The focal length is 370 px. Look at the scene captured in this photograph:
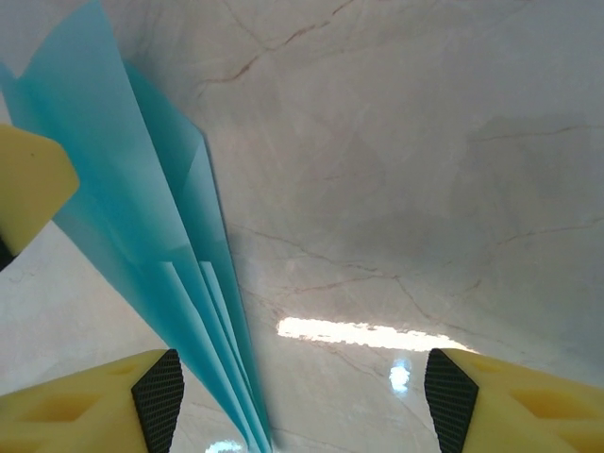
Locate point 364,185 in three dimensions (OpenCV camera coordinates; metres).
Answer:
(0.021, -0.014, 0.119)

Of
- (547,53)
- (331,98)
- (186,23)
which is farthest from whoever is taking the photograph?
(186,23)

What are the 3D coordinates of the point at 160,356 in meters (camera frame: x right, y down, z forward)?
(-0.031, 0.029, 0.083)

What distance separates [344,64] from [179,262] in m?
0.10

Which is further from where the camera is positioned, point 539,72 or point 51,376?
point 51,376

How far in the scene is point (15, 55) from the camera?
0.657 feet

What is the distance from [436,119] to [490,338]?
66mm

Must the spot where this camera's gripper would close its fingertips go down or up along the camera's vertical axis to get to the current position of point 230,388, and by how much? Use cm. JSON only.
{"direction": "down", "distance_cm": 3.2}

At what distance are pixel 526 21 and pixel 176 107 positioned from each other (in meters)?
0.12

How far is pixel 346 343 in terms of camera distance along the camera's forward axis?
0.431 ft

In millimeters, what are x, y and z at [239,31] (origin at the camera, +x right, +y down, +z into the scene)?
(-21, -70, 131)

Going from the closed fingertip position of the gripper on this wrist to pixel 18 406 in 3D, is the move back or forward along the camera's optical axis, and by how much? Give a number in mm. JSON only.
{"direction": "back", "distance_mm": 29}

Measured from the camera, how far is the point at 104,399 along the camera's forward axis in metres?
0.07

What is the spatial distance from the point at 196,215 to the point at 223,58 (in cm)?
6.2

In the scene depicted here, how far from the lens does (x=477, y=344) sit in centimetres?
11.0

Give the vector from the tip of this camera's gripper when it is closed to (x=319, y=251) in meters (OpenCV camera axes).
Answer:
(0.006, -0.027, 0.038)

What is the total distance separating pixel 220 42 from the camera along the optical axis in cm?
13.6

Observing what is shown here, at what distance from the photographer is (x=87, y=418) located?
0.06 meters

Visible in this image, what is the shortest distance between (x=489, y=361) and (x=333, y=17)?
4.13 inches

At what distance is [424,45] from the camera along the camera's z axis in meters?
0.10

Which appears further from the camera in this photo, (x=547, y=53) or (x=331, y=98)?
(x=331, y=98)

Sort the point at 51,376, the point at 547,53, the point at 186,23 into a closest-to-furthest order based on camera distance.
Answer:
the point at 547,53 → the point at 186,23 → the point at 51,376

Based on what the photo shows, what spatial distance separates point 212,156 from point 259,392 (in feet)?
0.33

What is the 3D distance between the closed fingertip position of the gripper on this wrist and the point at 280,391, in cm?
6.5

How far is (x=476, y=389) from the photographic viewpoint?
0.223 feet

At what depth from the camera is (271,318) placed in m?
0.15

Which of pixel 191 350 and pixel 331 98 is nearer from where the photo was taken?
pixel 331 98
